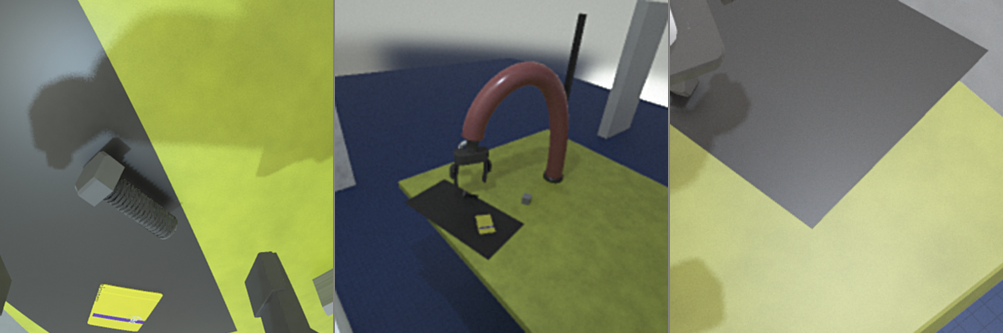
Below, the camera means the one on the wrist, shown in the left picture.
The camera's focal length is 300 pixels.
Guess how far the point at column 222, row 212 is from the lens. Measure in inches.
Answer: Approximately 7.4 in.
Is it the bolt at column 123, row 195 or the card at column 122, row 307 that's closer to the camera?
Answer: The bolt is closest.
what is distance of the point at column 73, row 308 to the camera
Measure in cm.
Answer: Somewhere near 25.4 cm.
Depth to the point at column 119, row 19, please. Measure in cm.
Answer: 11.8 cm from the camera.
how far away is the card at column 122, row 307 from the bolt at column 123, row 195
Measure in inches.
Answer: About 6.0 in apart.
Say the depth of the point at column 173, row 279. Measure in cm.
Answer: Roughly 22.7 cm from the viewpoint.
